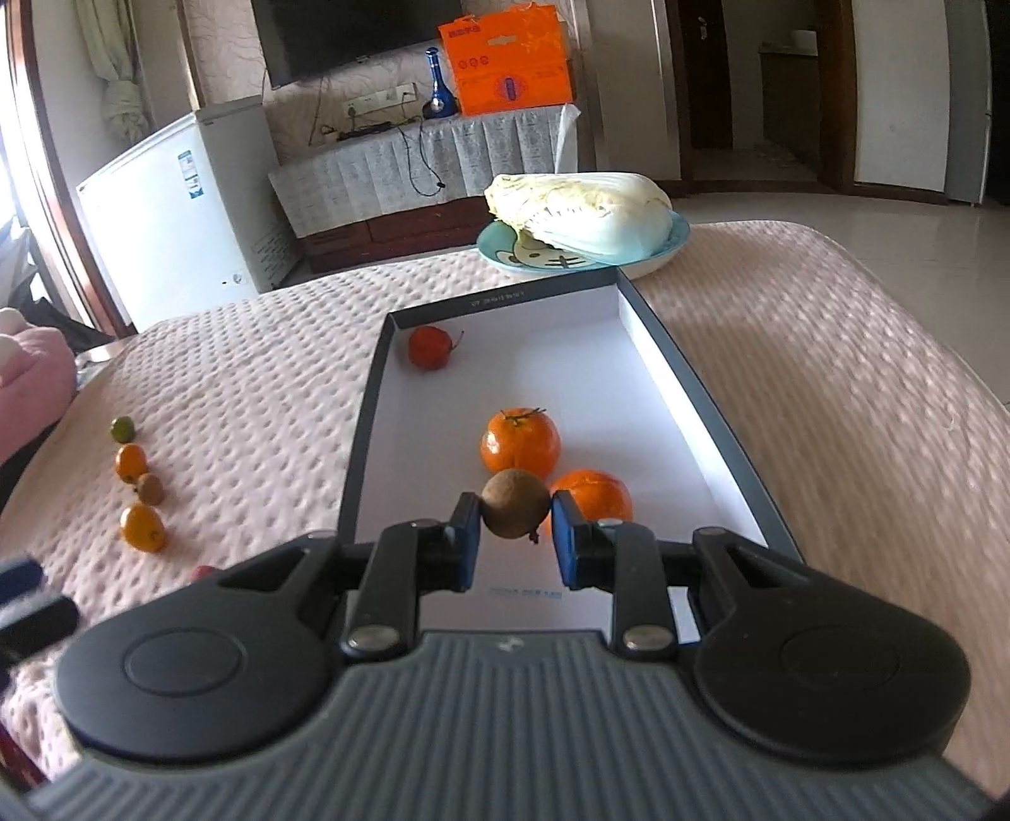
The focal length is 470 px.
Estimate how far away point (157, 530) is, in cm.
22.9
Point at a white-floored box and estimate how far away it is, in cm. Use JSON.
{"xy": [657, 379], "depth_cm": 27.7}
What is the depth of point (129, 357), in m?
0.485
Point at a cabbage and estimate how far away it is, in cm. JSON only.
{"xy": [581, 212], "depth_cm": 38.1}
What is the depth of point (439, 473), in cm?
25.4
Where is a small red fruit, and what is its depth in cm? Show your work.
Pixel: (431, 347)
Opposite edges: (406, 348), (454, 348)
Size in pixels = 454 − 406 = 48 px
Physical size ≈ 3.3 cm
Depth = focal length × physical size / size in pixels = 470 × 3.3 / 48 = 32.3 cm
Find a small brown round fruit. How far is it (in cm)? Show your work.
Pixel: (515, 503)
Opposite edges: (500, 536), (527, 472)
Size in pixels = √((527 − 500)² + (536 − 472)²) = 69 px
Physical size ≈ 2.0 cm
Depth = focal length × physical size / size in pixels = 470 × 2.0 / 69 = 13.6 cm
